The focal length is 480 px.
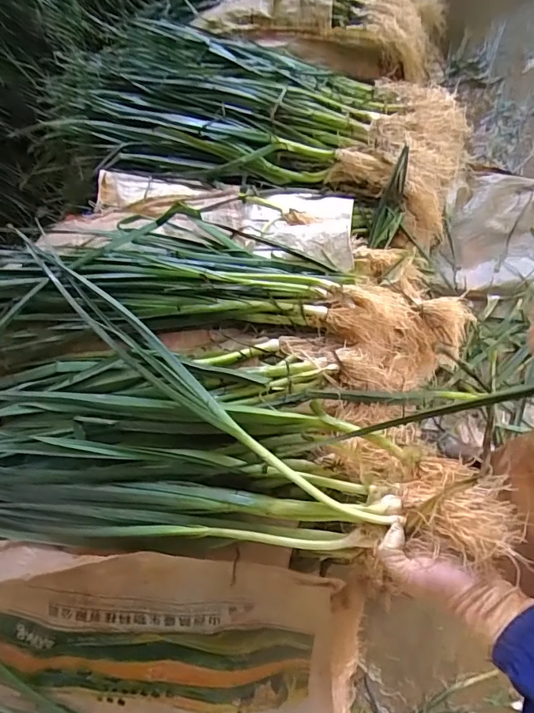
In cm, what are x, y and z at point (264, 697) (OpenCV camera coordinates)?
(-0.4, 47.0, 66.2)

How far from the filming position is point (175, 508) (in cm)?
57.7

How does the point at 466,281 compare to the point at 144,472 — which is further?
the point at 466,281

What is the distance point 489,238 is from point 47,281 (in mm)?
1208

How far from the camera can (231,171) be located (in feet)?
2.967

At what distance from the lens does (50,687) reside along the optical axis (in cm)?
68.6

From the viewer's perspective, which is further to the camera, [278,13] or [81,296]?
[278,13]

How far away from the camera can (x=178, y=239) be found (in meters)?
0.765

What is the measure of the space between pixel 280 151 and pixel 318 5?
0.441 m

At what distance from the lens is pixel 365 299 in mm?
641

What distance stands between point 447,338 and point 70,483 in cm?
56.1

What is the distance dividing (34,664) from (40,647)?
4.2 cm

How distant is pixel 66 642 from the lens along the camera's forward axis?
0.651m

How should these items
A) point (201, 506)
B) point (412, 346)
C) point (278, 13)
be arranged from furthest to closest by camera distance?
point (278, 13)
point (412, 346)
point (201, 506)

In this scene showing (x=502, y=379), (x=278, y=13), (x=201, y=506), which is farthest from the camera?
(x=502, y=379)

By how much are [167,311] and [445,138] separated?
1.161 meters

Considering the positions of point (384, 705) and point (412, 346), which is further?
point (384, 705)

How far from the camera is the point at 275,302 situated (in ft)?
2.123

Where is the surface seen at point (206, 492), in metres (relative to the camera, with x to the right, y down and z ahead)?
(-0.071, 0.160, 0.567)

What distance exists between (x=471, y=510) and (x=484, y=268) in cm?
107.4

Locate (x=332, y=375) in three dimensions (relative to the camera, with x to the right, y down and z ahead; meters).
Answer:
(0.084, 0.025, 0.612)

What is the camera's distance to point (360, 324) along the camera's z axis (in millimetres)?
627

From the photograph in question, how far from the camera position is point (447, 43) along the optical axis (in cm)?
137.3
